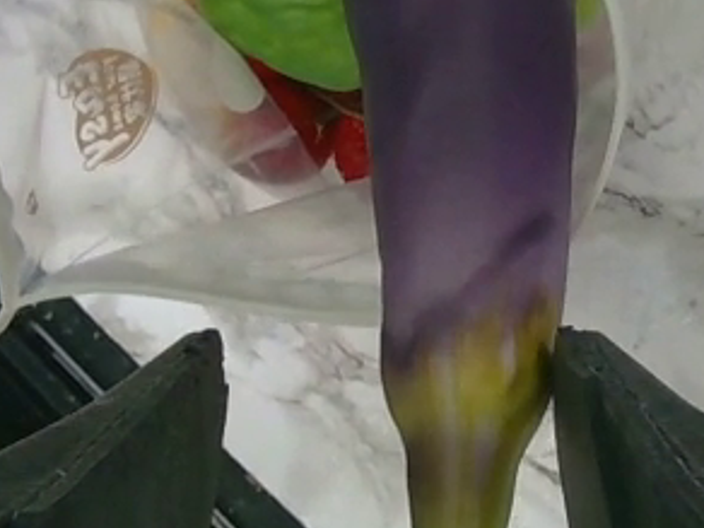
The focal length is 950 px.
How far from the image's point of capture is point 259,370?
14.95 inches

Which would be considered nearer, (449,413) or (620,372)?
(620,372)

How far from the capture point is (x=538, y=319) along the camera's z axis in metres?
0.143

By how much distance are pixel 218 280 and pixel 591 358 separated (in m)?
0.094

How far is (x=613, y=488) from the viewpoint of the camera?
0.340 feet

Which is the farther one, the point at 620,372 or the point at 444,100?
the point at 444,100

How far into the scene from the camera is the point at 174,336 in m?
0.403

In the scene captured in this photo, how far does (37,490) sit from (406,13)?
0.350 feet

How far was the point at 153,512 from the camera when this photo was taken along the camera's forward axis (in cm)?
11.2

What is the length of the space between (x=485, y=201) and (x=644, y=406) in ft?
0.171

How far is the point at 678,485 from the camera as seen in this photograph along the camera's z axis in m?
0.083

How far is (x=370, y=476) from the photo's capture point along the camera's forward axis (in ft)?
1.158

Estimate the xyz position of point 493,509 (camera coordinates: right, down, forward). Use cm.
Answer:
(2.1, 3.6, 13.9)

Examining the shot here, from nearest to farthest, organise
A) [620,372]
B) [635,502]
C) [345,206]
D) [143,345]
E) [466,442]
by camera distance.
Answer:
[635,502]
[620,372]
[466,442]
[345,206]
[143,345]

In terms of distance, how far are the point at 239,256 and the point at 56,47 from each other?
28.5cm

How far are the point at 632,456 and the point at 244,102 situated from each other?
0.192 m

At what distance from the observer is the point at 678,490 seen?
8.2cm

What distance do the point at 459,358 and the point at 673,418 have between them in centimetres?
4.5

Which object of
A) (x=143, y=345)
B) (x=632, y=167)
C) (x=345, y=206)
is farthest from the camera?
(x=143, y=345)

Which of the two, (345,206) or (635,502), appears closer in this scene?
(635,502)

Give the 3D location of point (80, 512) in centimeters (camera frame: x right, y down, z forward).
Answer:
(-2.5, 2.3, 9.0)

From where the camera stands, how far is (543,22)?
157mm

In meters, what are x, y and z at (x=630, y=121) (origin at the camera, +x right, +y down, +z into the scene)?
(0.095, -0.049, 0.315)
